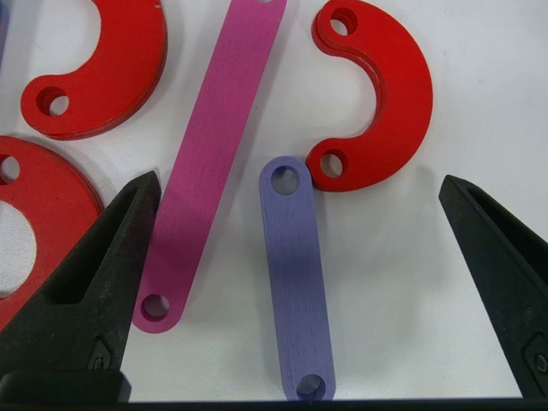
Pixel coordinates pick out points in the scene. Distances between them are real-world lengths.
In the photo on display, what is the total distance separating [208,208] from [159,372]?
0.191 ft

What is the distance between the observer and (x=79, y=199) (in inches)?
4.49

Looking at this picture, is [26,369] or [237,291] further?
[237,291]

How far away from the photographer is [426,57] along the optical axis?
13.9 cm

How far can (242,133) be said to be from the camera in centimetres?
12.9

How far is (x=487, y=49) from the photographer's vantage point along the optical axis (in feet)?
0.468

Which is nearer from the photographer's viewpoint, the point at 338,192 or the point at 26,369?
the point at 26,369

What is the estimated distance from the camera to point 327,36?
0.418 feet

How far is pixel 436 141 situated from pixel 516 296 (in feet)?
0.236

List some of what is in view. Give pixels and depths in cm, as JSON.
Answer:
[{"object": "magenta strip", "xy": [209, 143], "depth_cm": 12.0}, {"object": "purple strip", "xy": [294, 274], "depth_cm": 12.4}]

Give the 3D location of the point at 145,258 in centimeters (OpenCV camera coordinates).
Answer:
(-3.7, 1.5, 10.7)

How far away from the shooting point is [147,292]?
0.386 ft

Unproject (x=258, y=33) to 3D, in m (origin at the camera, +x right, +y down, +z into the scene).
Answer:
(-0.005, -0.058, 0.123)

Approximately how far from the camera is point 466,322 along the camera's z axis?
13.9 centimetres

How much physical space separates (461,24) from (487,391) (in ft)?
0.466

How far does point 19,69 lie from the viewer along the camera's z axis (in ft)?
0.389

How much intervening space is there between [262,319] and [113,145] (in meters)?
0.078

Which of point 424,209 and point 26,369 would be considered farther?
point 424,209
